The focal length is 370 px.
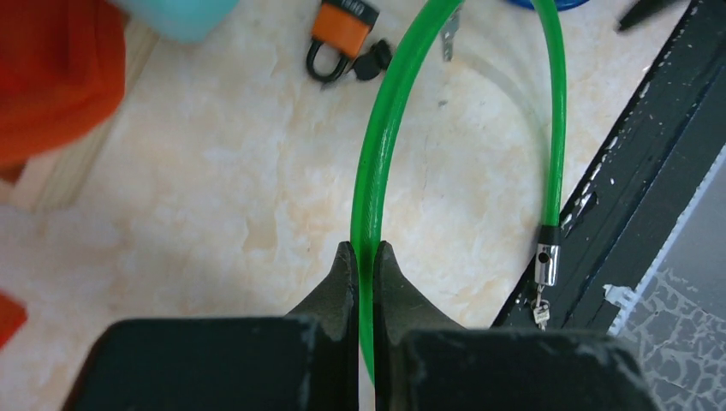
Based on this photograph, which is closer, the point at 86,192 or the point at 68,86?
the point at 68,86

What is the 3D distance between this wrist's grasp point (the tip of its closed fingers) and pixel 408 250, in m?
0.21

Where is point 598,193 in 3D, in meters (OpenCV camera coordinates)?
(0.237, -0.013, 0.379)

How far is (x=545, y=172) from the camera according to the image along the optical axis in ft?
1.21

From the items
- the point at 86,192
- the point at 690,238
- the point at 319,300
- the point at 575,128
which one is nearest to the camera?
the point at 319,300

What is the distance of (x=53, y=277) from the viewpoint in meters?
0.30

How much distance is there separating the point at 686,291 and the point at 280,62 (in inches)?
19.25

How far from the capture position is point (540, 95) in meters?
0.36

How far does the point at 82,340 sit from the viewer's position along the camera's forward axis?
30.6 cm

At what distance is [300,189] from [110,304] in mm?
184

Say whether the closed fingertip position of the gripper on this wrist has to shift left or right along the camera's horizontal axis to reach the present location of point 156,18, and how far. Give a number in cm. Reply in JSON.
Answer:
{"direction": "left", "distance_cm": 10.5}

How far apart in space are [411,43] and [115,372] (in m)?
0.12

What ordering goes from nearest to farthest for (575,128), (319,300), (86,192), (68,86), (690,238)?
(319,300)
(68,86)
(86,192)
(575,128)
(690,238)

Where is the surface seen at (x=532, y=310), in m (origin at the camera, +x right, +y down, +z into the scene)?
(0.169, 0.108, 0.379)

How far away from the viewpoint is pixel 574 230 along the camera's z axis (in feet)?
1.25

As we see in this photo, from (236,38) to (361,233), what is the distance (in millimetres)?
246

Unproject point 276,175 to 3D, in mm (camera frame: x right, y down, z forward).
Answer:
(-80, -25, 320)

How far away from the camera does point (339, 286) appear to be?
0.324 feet

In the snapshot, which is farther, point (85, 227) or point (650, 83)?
point (650, 83)

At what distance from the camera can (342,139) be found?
32.7 cm

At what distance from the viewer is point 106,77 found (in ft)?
0.67

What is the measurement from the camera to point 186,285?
0.32 m

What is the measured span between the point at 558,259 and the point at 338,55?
0.29 m

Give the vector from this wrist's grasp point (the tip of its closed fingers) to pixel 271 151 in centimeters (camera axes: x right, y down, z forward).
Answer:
(-8.3, -6.5, 16.8)

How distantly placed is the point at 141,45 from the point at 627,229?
47.7 centimetres

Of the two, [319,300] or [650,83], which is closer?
[319,300]

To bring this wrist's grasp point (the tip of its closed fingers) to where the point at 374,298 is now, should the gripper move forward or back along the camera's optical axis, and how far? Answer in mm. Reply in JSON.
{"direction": "back", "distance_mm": 58}
